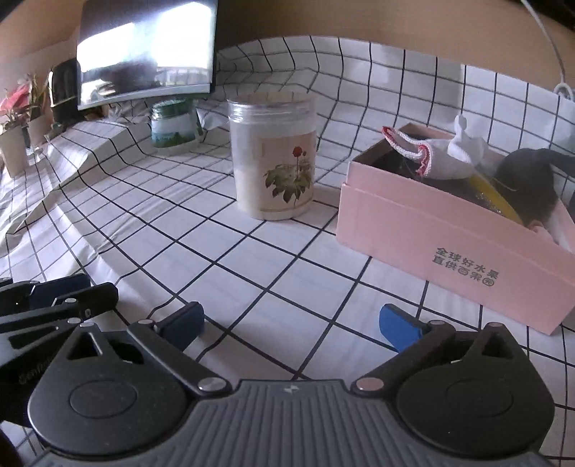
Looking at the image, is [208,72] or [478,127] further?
[208,72]

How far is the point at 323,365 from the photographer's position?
13.1cm

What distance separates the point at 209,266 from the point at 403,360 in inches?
6.05

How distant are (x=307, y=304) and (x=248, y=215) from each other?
4.25 inches

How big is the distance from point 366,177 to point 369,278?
6.9 centimetres

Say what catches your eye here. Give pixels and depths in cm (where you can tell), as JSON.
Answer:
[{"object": "pink box", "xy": [449, 234], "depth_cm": 14.5}, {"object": "black plush", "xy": [528, 187]}, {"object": "flower-labelled jar", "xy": [275, 155], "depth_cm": 19.6}, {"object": "white glove", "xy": [449, 158], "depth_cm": 14.4}]

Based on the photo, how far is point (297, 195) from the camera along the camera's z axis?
0.736 ft

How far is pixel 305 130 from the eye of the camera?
19.4cm

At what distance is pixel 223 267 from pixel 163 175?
0.678ft

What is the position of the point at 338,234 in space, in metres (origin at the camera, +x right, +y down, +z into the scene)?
(0.036, -0.006, 0.204)

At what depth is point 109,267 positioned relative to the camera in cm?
18.0

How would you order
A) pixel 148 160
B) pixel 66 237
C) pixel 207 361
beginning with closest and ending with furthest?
1. pixel 207 361
2. pixel 66 237
3. pixel 148 160

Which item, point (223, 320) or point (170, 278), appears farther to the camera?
point (170, 278)

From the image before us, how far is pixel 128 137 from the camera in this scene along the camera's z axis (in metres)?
0.38

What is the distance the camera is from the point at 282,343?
141 mm

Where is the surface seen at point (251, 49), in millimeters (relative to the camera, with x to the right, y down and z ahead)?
(-71, -334, 376)

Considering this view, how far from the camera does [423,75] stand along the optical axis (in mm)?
275

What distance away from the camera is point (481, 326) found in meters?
0.14
